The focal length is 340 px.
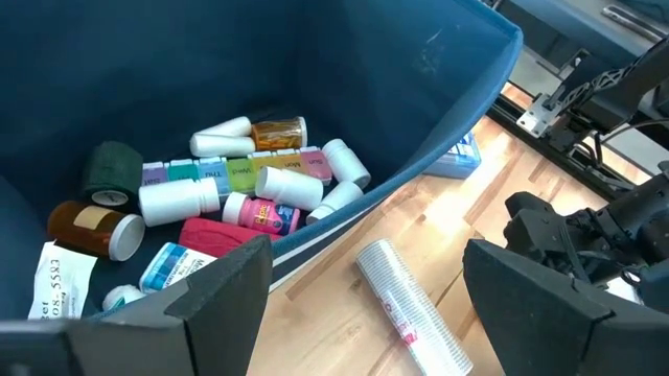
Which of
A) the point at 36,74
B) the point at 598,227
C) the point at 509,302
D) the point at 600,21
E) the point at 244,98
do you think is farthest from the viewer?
the point at 600,21

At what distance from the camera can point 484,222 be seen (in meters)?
0.497

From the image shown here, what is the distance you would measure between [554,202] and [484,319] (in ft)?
1.890

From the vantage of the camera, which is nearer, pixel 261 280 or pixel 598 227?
pixel 261 280

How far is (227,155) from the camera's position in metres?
0.419

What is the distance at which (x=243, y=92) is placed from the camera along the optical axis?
17.46 inches

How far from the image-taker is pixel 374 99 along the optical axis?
415mm

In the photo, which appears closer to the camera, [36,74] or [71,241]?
[36,74]

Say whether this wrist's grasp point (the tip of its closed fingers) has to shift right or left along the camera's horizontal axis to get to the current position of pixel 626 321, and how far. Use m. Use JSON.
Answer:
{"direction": "right", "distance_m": 0.039}

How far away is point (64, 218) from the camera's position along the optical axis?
306 mm

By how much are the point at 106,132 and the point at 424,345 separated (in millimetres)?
382

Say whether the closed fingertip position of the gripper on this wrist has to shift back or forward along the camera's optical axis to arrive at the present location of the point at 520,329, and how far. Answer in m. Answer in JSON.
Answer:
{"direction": "back", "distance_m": 0.032}

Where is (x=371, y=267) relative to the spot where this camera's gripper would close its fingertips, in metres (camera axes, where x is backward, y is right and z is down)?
(-0.267, 0.028, 0.067)

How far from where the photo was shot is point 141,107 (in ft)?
1.147

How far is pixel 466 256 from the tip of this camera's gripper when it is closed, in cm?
3.0

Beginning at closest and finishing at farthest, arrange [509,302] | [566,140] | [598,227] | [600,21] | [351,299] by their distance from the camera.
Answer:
[509,302] < [598,227] < [351,299] < [566,140] < [600,21]

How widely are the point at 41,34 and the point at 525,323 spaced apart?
0.352m

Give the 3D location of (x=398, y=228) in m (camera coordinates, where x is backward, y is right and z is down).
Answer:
(-0.452, 0.082, 0.050)

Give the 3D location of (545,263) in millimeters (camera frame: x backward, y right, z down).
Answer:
(-282, 174, 61)

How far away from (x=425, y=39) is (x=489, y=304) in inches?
12.45

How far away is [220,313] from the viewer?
69 millimetres

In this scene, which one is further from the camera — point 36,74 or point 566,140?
point 566,140

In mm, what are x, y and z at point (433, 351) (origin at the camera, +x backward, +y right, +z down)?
(-333, 95, 159)

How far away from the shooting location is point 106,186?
30.7 centimetres

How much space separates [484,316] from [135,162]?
1.163 feet

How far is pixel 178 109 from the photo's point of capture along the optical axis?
0.386m

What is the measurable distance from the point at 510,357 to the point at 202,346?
0.071 meters
